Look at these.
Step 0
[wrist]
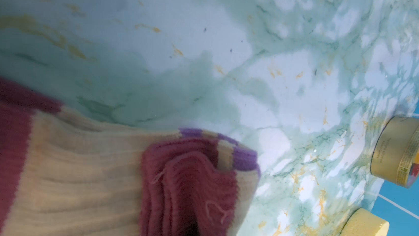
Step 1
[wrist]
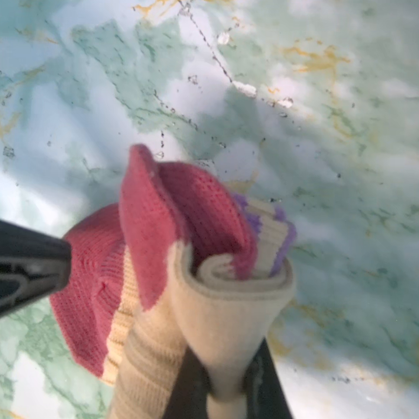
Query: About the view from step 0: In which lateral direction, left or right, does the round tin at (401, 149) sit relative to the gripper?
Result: Right
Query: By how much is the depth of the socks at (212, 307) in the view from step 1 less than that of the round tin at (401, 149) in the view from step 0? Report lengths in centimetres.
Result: 16.6 centimetres
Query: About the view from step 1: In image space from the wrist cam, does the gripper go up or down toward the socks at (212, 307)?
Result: Up
